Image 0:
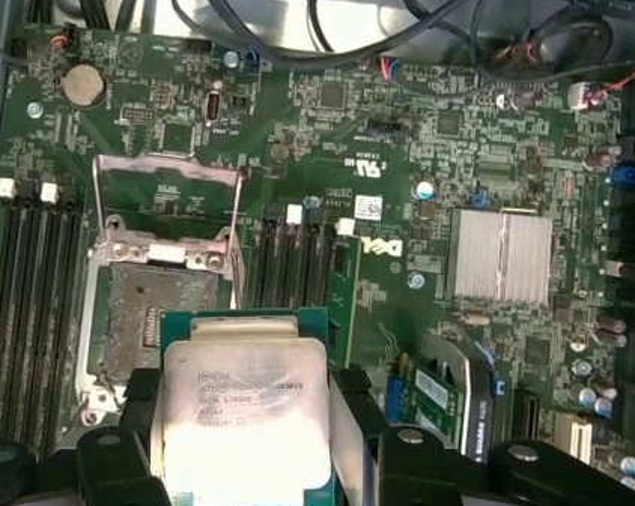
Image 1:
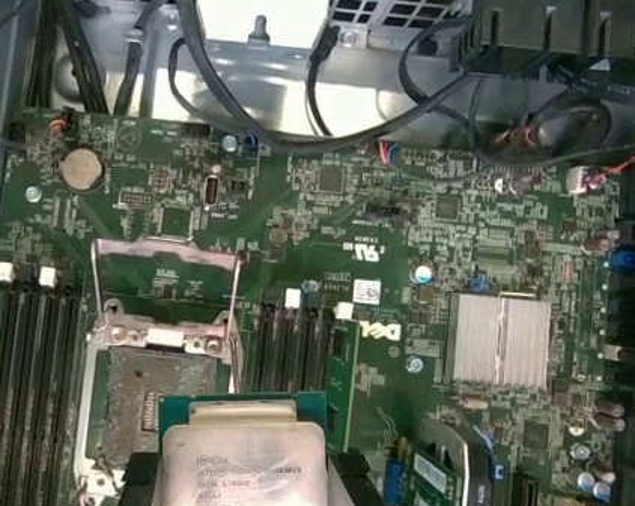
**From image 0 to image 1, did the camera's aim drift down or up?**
up

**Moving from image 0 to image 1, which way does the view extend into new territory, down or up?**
up

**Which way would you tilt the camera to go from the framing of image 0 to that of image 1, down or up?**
up

